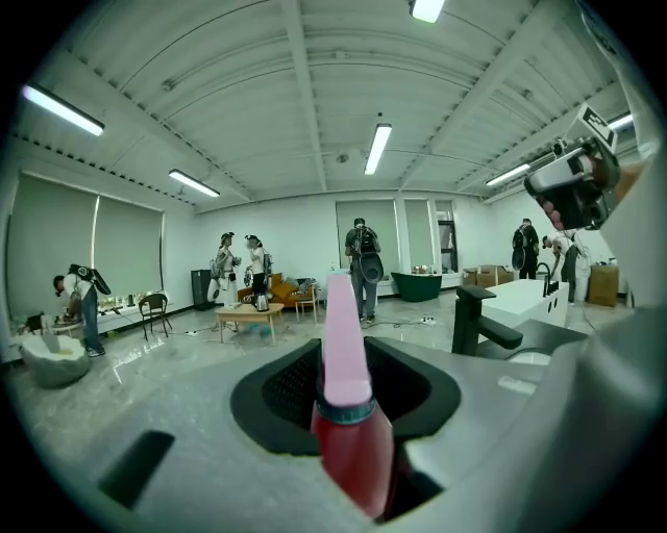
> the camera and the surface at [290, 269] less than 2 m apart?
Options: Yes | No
No
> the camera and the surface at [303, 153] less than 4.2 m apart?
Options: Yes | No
Yes
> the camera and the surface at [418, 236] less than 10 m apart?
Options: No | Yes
Yes
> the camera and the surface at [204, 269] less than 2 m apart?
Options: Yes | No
No
